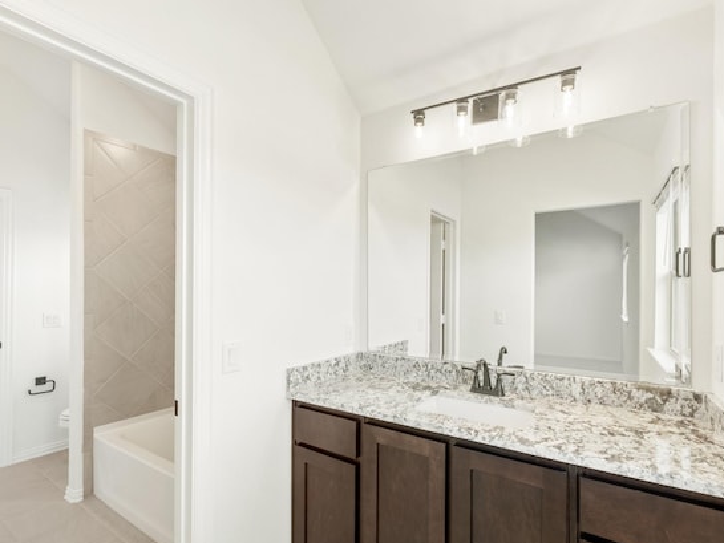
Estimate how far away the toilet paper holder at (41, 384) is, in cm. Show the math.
Endpoints: (27, 390), (56, 385)
True size ≈ 25.2 cm
Apparent size = √((56 - 27)² + (390 - 385)²) = 29 px
Focal length ≈ 380 px
Depth = focal length × true size / apparent size = 380 × 25.2 / 29 = 330.2 cm
